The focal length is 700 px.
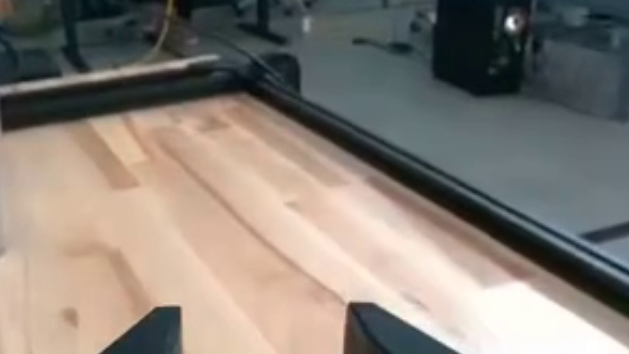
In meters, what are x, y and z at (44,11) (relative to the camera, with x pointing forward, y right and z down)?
(4.663, -1.848, -1.135)

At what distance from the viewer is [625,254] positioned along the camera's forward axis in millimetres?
2249

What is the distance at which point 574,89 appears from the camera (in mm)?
3549

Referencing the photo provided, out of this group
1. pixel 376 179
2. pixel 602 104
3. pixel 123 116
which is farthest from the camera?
pixel 602 104

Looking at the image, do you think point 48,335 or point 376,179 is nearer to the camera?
point 48,335

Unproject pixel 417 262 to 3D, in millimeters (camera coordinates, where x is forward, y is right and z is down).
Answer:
(453, 63, 55)

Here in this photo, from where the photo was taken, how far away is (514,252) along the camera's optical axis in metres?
0.469

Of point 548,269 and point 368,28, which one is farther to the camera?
point 368,28

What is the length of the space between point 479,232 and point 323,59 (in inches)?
157.00

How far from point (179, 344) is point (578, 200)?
2.654m

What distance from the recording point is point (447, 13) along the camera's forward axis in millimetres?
3740

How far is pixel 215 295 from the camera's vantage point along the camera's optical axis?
41.4cm

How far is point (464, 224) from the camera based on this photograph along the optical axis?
50.5 cm

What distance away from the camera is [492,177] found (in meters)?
2.780

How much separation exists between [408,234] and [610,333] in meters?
0.143

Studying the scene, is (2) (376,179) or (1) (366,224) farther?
(2) (376,179)

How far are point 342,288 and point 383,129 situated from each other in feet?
9.425

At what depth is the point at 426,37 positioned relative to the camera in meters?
4.690

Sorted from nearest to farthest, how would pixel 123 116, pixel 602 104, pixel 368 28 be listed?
pixel 123 116 → pixel 602 104 → pixel 368 28

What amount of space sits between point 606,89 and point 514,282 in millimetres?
3266

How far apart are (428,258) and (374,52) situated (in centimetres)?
418.5

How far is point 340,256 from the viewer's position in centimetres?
46.0

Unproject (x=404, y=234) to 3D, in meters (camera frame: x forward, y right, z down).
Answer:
(0.490, 0.060, 0.040)
